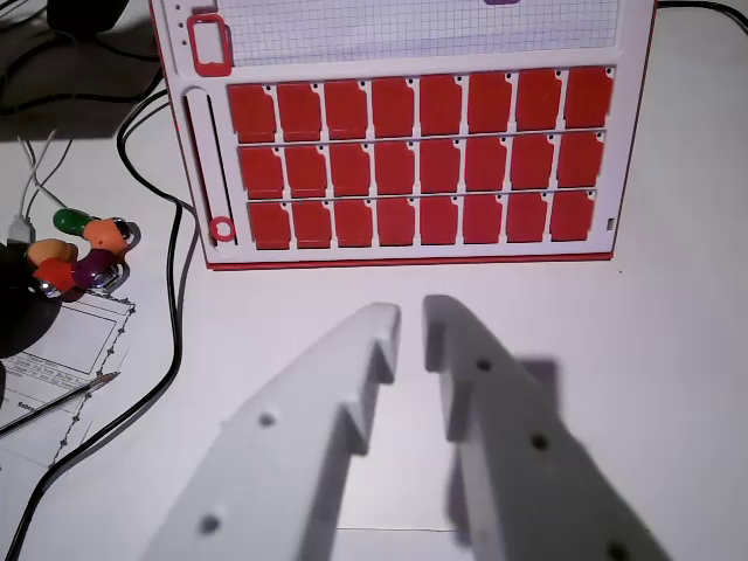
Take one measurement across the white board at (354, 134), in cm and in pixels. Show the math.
Real size ≈ 30.7 cm
Opposite edges: (177, 134), (634, 134)
Size in the image = 634 - 177 = 457 px
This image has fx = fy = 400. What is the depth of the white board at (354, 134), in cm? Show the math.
Depth = focal length × real size / size in the image = 400 × 30.7 / 457 = 26.9 cm
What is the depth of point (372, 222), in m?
0.300
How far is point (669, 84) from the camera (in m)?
0.372
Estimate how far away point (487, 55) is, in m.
0.255
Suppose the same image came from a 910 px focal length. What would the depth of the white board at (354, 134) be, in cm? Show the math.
Depth = focal length × real size / size in the image = 910 × 30.7 / 457 = 61.1 cm
